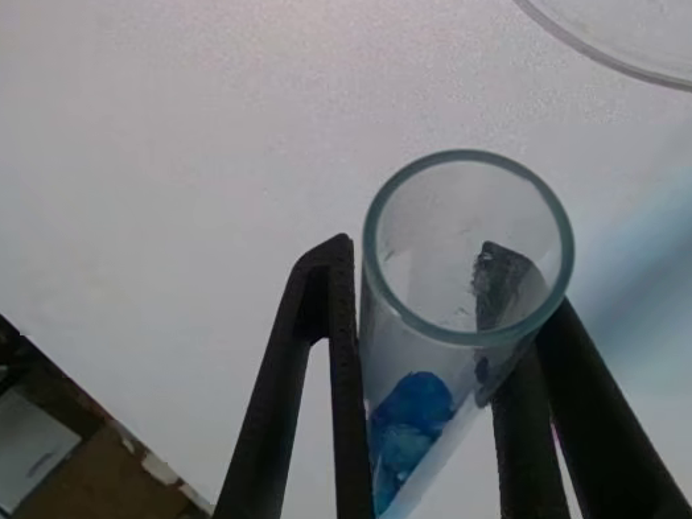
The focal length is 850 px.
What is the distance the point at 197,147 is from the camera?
0.277 meters

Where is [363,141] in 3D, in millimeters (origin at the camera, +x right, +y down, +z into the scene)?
(5, -32, 234)

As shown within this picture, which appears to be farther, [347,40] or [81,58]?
[81,58]

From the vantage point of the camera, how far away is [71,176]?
33.2 centimetres

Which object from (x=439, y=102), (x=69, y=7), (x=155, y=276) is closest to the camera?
(x=439, y=102)

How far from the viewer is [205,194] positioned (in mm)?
290

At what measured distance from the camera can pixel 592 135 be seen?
0.193 meters

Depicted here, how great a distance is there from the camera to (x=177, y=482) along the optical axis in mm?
2394

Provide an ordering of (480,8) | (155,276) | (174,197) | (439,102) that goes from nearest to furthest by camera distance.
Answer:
(480,8) < (439,102) < (174,197) < (155,276)

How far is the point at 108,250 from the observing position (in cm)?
35.1

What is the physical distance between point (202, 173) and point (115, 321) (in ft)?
0.437

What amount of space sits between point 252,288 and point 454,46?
138mm

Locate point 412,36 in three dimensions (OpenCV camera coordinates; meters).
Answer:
(0.016, -0.053, 0.204)

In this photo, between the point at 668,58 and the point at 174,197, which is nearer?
the point at 668,58

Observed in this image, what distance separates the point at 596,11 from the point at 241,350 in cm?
23.5

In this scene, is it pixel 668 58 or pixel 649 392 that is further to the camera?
pixel 649 392

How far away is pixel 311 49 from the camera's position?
225 millimetres

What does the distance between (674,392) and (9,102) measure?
0.254 m

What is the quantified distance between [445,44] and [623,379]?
4.08 inches

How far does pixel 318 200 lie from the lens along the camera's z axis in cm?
25.9

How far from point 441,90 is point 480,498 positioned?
0.546 feet

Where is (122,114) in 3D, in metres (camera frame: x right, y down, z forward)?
(-0.075, -0.049, 0.290)

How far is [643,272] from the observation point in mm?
207
